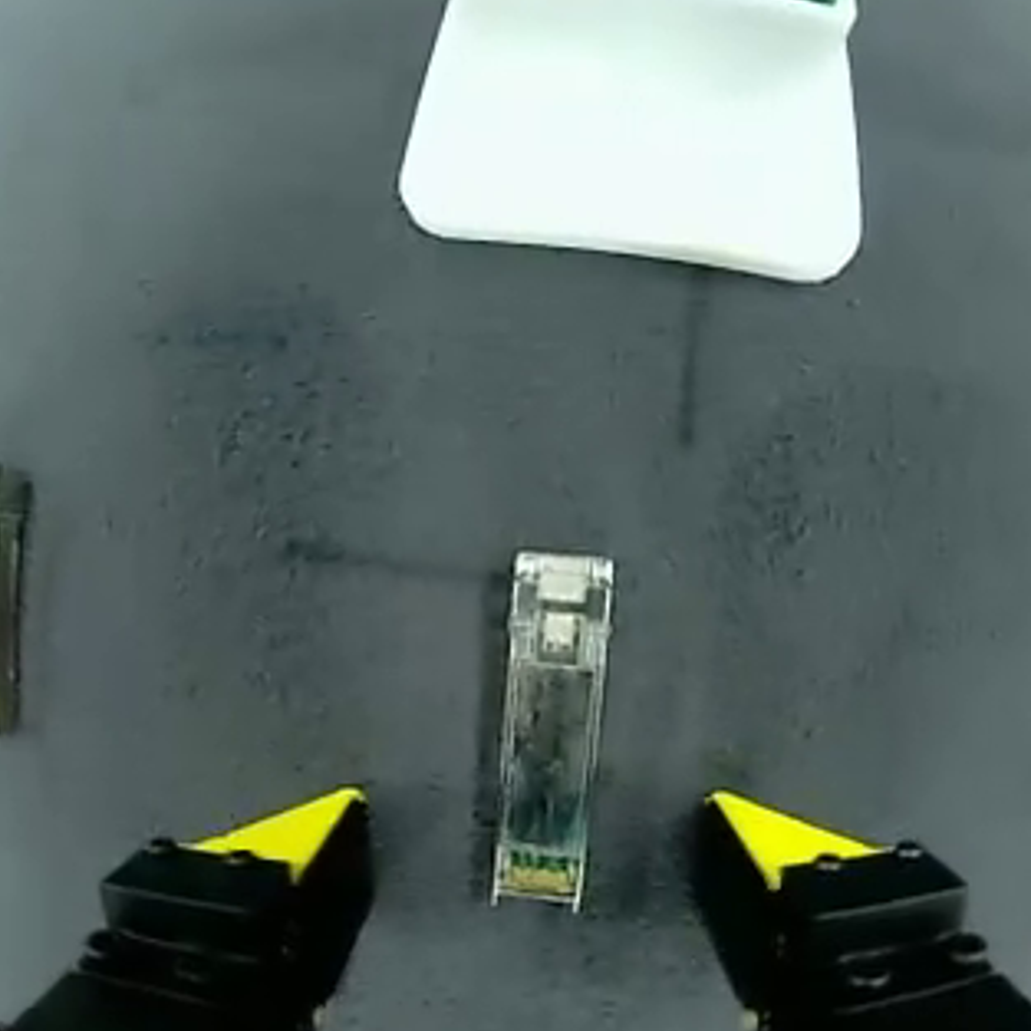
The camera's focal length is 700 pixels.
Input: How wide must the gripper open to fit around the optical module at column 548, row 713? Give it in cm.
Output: Close to 1.5 cm.
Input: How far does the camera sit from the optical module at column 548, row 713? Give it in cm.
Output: 10.4 cm from the camera.
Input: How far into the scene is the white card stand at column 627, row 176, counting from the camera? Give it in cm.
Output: Depth: 10.6 cm.
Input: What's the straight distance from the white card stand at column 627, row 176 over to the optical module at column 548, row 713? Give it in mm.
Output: That's roughly 89 mm.
